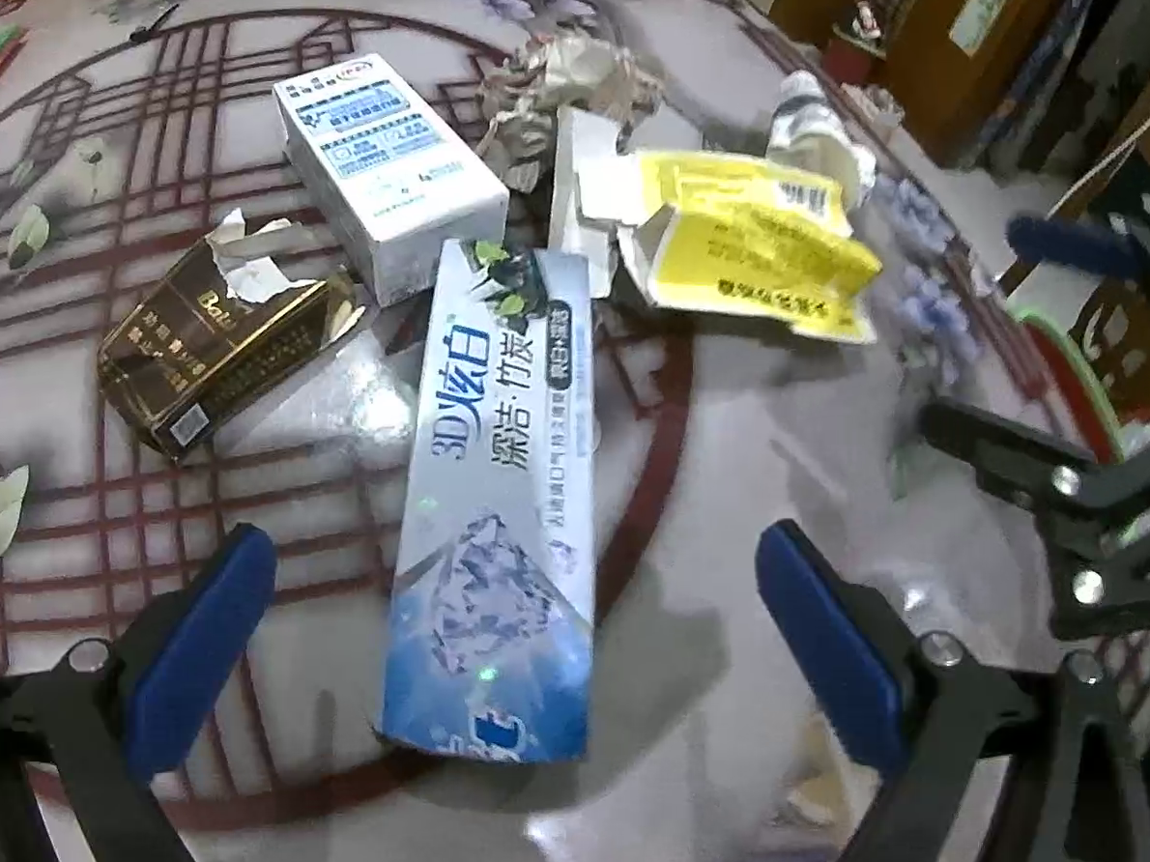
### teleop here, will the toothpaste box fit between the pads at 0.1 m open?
Yes.

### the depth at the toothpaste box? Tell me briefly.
Approximately 0.140 m.

